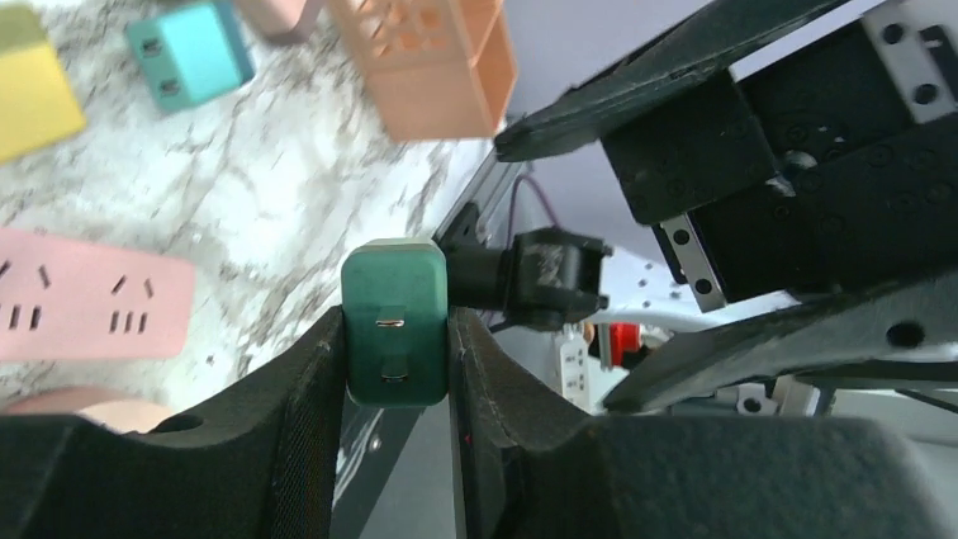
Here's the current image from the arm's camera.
Input: In which direction, right or left, would the pink power strip travel across the frame if it were brought toward the middle?
A. left
B. right
Output: B.
Input: After rotating the picture a whole turn, is the pink power strip on the left or right of the plug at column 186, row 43?
A. right
B. left
Output: B.
Input: If y increases upward from the bottom of the image, is the y of the pink power strip minus the y of the plug negative or positive?
A. positive
B. negative
Output: B.
